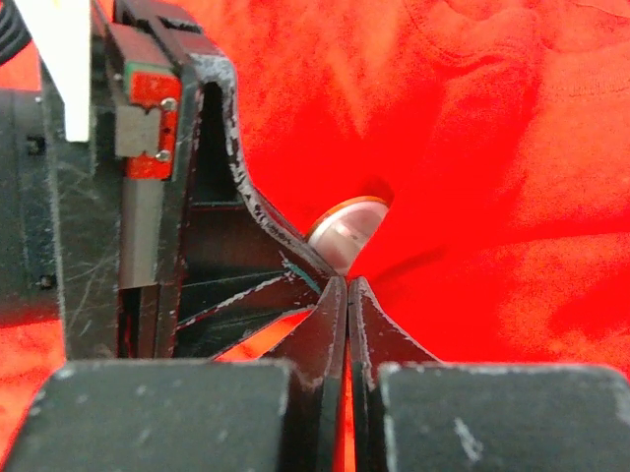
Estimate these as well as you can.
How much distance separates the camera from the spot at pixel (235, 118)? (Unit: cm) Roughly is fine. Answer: 10
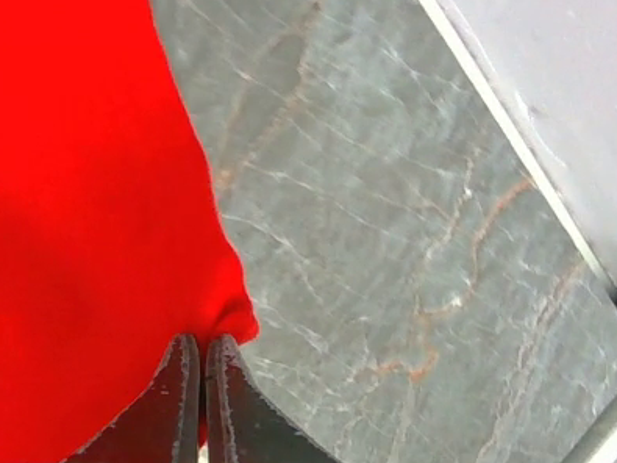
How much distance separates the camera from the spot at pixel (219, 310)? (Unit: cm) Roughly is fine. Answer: 21
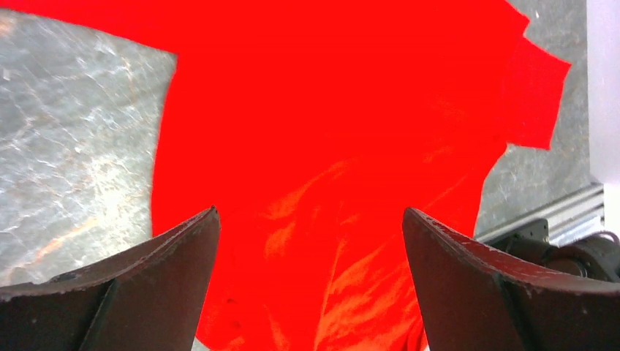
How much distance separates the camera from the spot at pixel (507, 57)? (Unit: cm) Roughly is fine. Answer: 48
